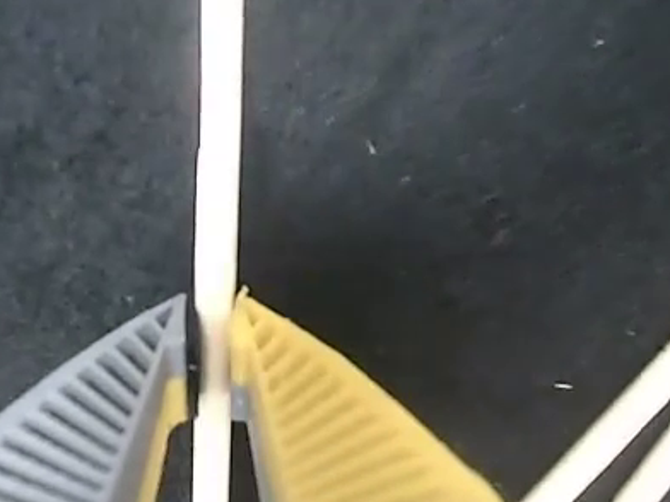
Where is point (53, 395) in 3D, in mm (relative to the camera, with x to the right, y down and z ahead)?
(-36, 19, 99)

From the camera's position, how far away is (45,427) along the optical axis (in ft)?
0.31

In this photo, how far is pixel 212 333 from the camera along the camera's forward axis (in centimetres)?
12.1

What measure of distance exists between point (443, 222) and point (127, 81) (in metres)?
0.05

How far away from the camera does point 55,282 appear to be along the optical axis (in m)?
0.12

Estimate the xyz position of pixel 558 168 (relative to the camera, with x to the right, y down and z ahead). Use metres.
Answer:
(0.033, -0.013, 0.121)

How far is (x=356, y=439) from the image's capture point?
0.10m

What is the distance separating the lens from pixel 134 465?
9.5 centimetres

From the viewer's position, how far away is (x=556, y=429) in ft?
0.46

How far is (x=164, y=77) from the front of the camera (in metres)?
0.11

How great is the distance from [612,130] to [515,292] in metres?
0.03

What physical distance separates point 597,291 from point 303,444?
0.06 meters

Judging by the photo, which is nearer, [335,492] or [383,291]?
[335,492]

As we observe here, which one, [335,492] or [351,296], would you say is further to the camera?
[351,296]

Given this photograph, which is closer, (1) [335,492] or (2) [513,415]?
(1) [335,492]

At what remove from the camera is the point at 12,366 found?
122mm

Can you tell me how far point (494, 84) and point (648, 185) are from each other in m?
0.03

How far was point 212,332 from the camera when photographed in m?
0.12

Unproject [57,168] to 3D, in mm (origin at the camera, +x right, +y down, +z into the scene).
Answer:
(-41, -12, 110)

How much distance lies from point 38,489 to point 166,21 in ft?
0.20

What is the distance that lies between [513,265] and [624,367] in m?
0.03
